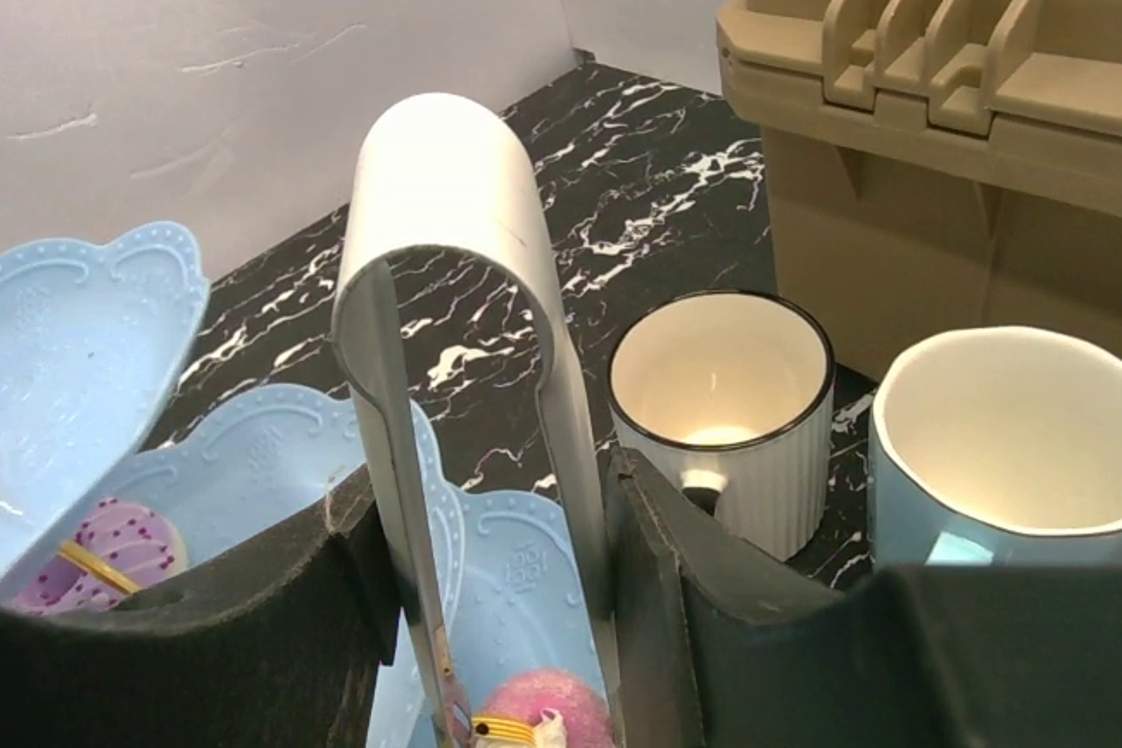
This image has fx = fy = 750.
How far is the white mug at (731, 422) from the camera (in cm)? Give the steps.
Physical size: about 8.0 cm
Edges: (613, 415), (830, 429)
Apparent size = sqrt((830 - 613)^2 + (429 - 415)^2) = 217 px
Distance from the camera = focal length * physical size / apparent size = 750 * 8.0 / 217 = 27.6 cm
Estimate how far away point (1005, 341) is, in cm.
24.5
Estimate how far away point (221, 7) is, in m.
0.585
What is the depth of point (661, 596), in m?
0.087
